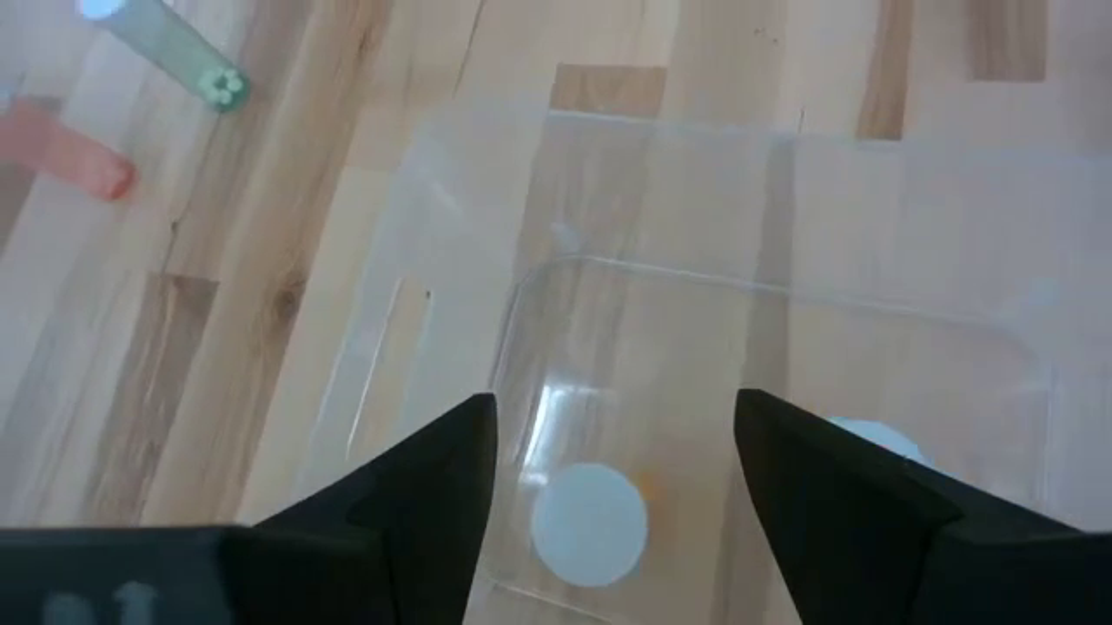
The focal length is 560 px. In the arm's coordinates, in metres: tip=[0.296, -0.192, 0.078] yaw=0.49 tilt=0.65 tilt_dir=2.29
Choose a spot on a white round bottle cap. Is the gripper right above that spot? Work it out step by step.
White round bottle cap: at (588, 526)
Going straight down, the gripper lands at: (636, 445)
Gap right in the image ≈ -0.008 m
Gap up in the image ≈ -0.022 m
Image right, in the arm's axes = (cos(yaw), sin(yaw)) = (cos(0.49), sin(0.49)) = (0.882, 0.471)
Image up, in the arm's axes = (-sin(yaw), cos(yaw)) = (-0.471, 0.882)
Move = gap right × image right + gap up × image up = -0.008 × (0.882, 0.471) + (-0.022) × (-0.471, 0.882) = (0.003, -0.023) m
New position = tip + move = (0.296, -0.192) + (0.003, -0.023) = (0.299, -0.215) m
Length of the move = √(0.003² + (-0.023)²) = 0.023 m
Lined up (within 0.02 m)? 0.023 ≥ 0.02, so no
